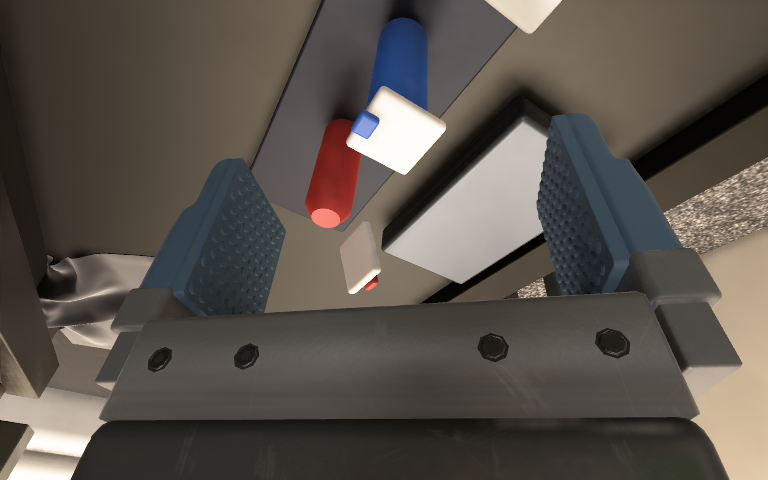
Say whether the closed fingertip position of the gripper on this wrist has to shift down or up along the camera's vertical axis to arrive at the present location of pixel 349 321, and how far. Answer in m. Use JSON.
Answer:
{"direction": "down", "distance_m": 0.034}

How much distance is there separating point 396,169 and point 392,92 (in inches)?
1.36

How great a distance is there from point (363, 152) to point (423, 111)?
3.0 cm

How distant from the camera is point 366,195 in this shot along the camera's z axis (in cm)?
29.2

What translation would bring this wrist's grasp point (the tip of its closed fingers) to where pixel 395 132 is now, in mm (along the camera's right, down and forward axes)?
(0, -22, 18)

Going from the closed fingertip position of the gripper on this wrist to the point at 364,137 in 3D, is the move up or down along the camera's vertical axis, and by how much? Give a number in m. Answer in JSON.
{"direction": "up", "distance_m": 0.020}

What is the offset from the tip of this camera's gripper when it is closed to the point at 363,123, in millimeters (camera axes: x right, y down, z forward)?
(-12, -24, 12)

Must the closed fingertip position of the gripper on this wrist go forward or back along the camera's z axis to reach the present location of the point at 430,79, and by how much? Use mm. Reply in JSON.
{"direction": "forward", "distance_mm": 85}

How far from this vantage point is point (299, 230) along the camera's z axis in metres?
0.349

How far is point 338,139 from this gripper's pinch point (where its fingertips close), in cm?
10.8

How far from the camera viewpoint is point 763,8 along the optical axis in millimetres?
185

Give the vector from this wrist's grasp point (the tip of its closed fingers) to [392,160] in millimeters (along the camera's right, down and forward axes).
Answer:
(-1, -14, 29)

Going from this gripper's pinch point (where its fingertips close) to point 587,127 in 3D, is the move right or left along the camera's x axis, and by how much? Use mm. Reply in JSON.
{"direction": "right", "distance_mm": 50}

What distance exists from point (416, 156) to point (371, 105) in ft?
0.094

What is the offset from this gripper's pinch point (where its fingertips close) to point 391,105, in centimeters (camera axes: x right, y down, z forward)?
(-0.2, -3.0, 0.9)

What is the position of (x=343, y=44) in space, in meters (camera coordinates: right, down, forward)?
(-0.022, -0.105, 0.203)

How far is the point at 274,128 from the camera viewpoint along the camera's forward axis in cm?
25.0

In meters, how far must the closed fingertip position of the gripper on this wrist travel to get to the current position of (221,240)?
0.059

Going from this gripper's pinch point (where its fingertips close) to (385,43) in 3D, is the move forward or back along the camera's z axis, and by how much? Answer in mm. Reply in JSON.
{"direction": "forward", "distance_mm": 47}

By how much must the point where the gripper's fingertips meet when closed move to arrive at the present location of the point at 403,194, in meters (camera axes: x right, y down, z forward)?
(0.011, -0.017, 0.173)
